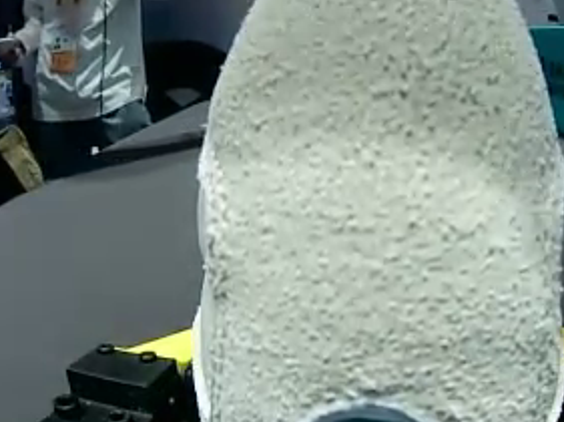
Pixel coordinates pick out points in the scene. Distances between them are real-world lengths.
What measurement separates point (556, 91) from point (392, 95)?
1.698 ft

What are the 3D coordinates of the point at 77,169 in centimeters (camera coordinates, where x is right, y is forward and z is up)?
(-25.2, 47.5, 4.3)

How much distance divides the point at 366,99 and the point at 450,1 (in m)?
0.02

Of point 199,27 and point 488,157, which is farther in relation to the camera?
point 199,27

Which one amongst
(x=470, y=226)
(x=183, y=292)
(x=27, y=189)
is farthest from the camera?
(x=27, y=189)

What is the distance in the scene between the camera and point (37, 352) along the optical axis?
0.17 meters

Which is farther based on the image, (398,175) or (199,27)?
(199,27)

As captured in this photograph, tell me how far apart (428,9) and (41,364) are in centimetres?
19.8

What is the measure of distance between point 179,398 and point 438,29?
0.09 metres

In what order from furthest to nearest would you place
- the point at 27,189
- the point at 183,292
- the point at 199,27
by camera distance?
the point at 199,27
the point at 27,189
the point at 183,292

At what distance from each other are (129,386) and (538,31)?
2.022 feet

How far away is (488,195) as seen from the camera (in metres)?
0.06

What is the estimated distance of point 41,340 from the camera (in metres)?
0.18

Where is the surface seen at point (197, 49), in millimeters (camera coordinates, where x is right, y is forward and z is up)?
(-561, 2506, 984)

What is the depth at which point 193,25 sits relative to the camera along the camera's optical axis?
245.4 centimetres

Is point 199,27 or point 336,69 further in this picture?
point 199,27

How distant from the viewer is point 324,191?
0.204 feet

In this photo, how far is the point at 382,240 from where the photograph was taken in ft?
0.19

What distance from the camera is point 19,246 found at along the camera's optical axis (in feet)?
0.92

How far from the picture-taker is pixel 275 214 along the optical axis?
65mm

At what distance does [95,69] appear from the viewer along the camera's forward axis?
1072 millimetres

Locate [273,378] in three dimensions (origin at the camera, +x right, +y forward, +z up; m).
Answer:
(-0.002, 0.062, -0.025)
